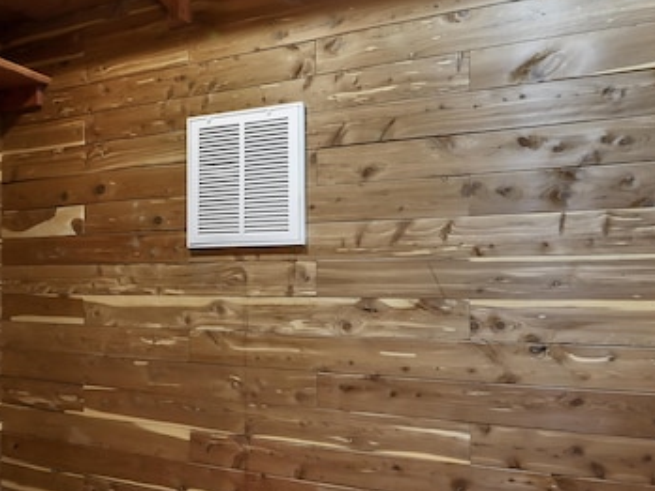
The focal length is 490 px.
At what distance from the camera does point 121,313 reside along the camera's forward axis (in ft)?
5.78

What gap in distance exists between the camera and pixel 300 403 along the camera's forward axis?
1.46 m

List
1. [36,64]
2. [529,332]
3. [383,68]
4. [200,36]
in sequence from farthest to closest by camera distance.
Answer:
[36,64] → [200,36] → [383,68] → [529,332]

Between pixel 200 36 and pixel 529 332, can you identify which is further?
pixel 200 36

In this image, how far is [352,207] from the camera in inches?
56.9

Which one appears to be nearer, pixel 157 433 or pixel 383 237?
pixel 383 237

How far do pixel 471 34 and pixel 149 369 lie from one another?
4.73ft

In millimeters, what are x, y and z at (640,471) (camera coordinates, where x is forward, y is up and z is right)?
(1102, -543, 751)

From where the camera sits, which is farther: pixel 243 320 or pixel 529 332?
pixel 243 320

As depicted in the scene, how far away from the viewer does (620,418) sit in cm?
113

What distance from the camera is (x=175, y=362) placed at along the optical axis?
1656 mm

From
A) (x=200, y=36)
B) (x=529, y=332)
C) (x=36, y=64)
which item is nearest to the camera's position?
(x=529, y=332)

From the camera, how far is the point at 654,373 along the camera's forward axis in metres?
1.11

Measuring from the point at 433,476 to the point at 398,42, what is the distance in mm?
1211

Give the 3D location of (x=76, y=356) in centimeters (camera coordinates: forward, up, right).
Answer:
(183, -42, -92)

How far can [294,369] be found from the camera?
4.86 feet

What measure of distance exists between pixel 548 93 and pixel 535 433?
865 millimetres

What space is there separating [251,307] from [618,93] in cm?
116

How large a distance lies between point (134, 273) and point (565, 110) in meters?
1.43

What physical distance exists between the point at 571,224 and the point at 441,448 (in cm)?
68

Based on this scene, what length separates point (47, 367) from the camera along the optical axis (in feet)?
6.19

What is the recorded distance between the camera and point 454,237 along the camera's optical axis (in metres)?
1.32

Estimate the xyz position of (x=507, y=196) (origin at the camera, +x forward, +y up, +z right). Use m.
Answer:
(1.28, 0.12, 0.47)
